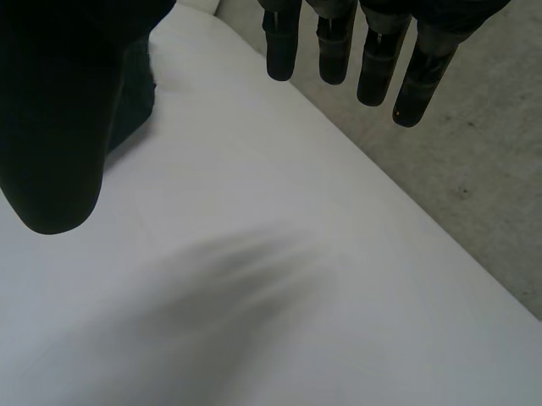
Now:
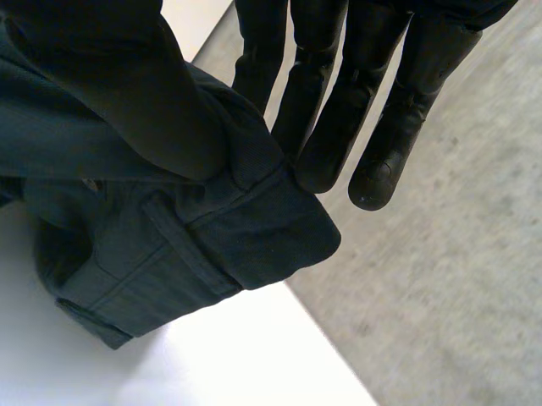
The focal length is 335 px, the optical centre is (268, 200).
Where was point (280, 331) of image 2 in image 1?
[376, 198]
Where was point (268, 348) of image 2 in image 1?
[367, 209]
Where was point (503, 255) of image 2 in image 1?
out of view
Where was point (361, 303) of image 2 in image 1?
[458, 167]
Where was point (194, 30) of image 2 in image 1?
out of view
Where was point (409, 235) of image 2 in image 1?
[518, 83]
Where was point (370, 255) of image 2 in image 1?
[468, 114]
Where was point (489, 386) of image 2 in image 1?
out of view
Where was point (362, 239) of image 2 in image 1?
[459, 99]
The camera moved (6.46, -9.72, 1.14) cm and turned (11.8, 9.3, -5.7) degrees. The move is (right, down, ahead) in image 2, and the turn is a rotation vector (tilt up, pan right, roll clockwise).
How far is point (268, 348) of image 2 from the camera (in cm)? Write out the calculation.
Same point in image 1: (367, 209)
Lens distortion: small
Corrected for the turn = (367, 209) rotated by (-11.8, -9.3, 5.7) degrees = (307, 285)
Shift in y = 285 − 348 = -63 px
Pixels from centre = 285 − 200 = 85 px
Depth = (focal length × move down − pixels from centre × move ahead) ÷ shift = (335 × (-9.72) − 85 × 1.14) ÷ (-63) = (-3256.2 − 96.9) ÷ (-63) = -3353.1 ÷ (-63) = 53.2 cm
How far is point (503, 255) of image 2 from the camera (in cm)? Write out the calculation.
Same point in image 1: out of view, so can't triangulate
Estimated depth ≈ 52.5 cm
